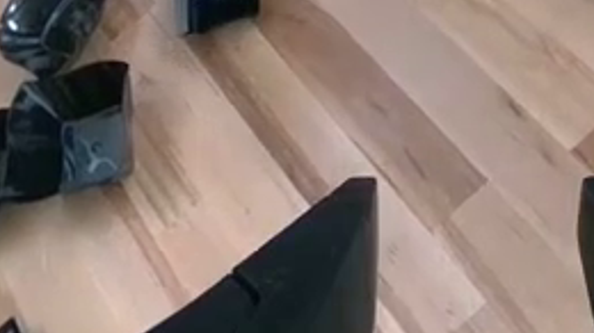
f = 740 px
pixel [398, 35] camera distance: 0.463m
pixel [412, 101] z distance from camera: 0.444m
distance from pixel [398, 35] to pixel [163, 231]: 0.191m
est. distance pixel [318, 60] to pixel [412, 101]: 0.073m
viewer distance to pixel [318, 60]: 0.481m
pixel [403, 90] depth: 0.449m
